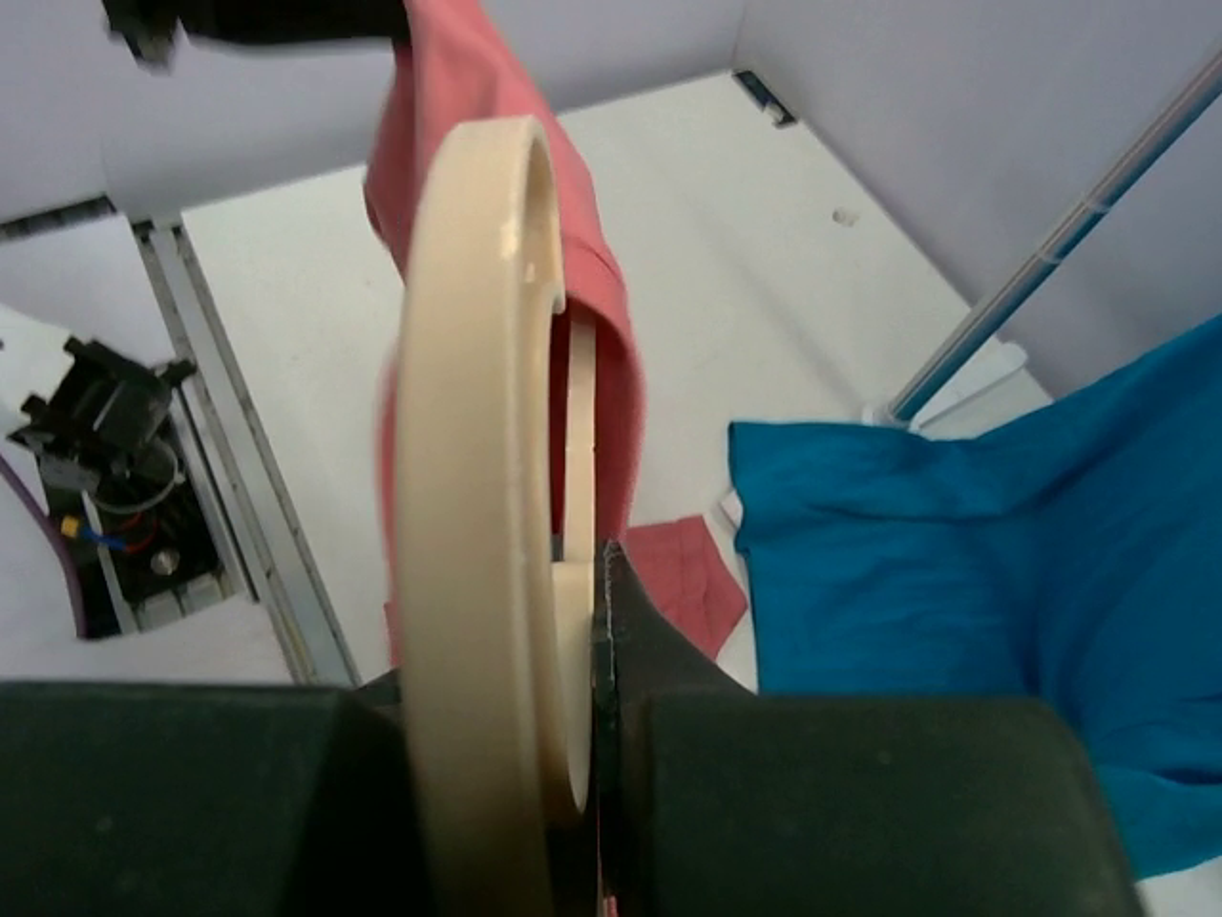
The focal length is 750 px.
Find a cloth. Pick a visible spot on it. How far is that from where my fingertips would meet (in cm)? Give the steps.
Where the fingertips would meet: at (579, 553), depth ≈ 14.9 cm
Cloth: at (690, 583), depth ≈ 61.0 cm
Ahead = object depth − fingertip depth = 61.0 − 14.9 = 46.1 cm
Right of the fingertips ≈ 7.0 cm
Down from the fingertips ≈ 7.6 cm
Distance = √(ahead² + right² + down²) = √(46.1² + 7.0² + 7.6²) = 47.2 cm
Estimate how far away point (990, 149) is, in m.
0.725
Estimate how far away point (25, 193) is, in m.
0.680
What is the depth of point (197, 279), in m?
0.710
